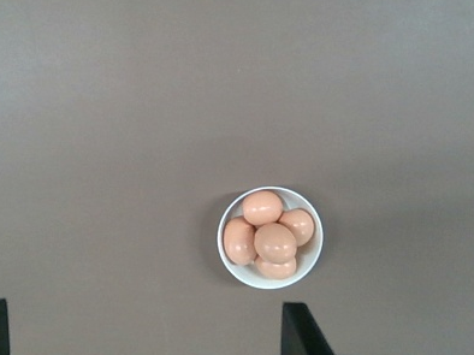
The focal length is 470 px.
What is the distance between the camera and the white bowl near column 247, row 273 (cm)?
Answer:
Its depth is about 53.6 centimetres.
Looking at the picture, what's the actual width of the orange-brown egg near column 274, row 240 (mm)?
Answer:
That'd be about 43 millimetres.
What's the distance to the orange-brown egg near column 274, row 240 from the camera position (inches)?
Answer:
The depth is 19.6 inches.
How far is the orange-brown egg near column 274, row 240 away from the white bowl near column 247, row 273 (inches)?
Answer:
They're about 2.6 inches apart.
